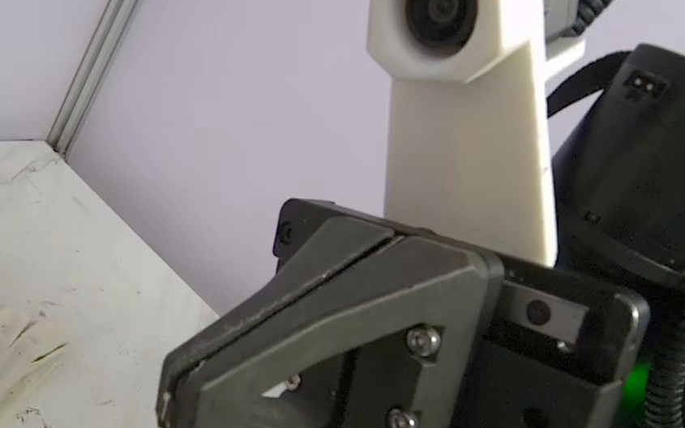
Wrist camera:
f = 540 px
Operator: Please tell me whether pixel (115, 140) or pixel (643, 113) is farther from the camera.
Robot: That's pixel (115, 140).
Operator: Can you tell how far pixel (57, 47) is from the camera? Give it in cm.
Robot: Approximately 72.1 centimeters.
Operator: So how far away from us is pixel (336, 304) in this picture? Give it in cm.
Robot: Close to 12.7 centimeters.
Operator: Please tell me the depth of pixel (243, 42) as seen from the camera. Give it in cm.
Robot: The depth is 75.1 centimeters.
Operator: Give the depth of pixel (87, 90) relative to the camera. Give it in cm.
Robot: It's 79.6 centimeters away.
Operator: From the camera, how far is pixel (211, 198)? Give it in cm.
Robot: Its depth is about 79.1 centimeters.
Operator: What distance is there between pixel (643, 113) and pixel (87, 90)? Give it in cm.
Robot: The distance is about 77.9 centimeters.
